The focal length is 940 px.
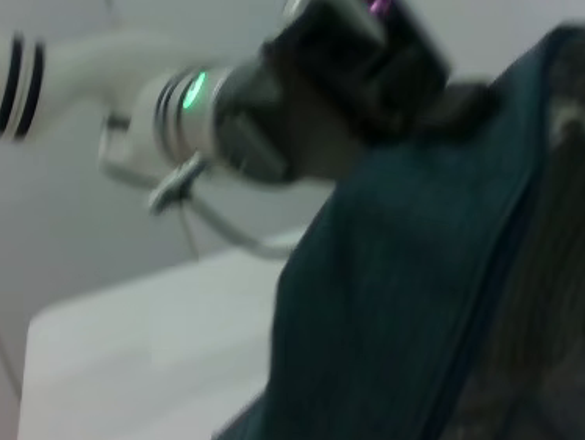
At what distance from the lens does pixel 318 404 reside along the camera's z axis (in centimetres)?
28.5

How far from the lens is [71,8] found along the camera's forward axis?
1535 mm

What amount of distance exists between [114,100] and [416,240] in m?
0.28

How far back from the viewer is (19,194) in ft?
5.29

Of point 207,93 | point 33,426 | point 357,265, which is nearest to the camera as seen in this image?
point 357,265

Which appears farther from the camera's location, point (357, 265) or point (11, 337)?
point (11, 337)

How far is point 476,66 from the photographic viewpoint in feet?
3.89

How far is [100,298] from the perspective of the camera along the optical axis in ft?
2.73

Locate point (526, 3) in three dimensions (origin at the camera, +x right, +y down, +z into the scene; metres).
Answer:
(0.246, -0.228, 1.006)

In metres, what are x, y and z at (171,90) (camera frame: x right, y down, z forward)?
(-0.057, -0.062, 0.446)

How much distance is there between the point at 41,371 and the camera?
729 millimetres

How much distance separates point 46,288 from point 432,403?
1507 millimetres

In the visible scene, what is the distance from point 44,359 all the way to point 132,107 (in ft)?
1.11

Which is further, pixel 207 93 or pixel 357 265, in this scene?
pixel 207 93

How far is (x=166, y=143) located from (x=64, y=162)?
1.20 meters

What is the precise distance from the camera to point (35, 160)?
159.6 cm

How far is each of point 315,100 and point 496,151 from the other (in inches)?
5.13

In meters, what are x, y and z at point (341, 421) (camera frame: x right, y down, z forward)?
(0.014, 0.059, 0.280)

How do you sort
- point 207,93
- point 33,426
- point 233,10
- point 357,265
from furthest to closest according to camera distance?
point 233,10, point 33,426, point 207,93, point 357,265

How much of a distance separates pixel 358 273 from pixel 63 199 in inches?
56.16

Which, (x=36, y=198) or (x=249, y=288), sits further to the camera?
(x=36, y=198)

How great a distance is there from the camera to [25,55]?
47.5 centimetres

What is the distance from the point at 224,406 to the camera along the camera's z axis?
630mm
